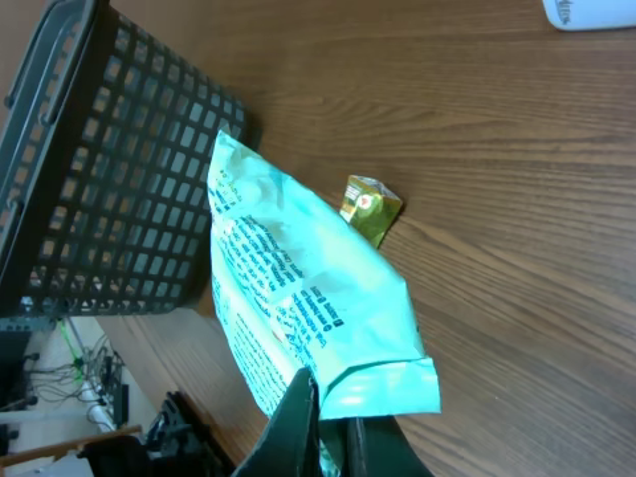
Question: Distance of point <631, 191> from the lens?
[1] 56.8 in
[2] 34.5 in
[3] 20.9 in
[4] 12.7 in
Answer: 4

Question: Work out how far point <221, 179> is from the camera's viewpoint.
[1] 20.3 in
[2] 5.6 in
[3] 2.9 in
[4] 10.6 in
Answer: 2

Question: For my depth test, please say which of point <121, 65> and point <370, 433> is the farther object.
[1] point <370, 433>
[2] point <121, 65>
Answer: 2

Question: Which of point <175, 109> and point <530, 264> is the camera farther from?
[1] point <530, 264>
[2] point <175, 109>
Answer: 2

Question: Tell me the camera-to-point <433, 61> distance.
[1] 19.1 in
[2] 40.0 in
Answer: 1

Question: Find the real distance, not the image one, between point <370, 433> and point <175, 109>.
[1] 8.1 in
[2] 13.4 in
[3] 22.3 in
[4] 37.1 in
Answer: 3

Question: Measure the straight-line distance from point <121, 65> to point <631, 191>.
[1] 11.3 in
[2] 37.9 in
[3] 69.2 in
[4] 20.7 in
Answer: 4

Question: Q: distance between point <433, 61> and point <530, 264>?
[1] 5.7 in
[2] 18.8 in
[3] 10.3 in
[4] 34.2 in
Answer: 3

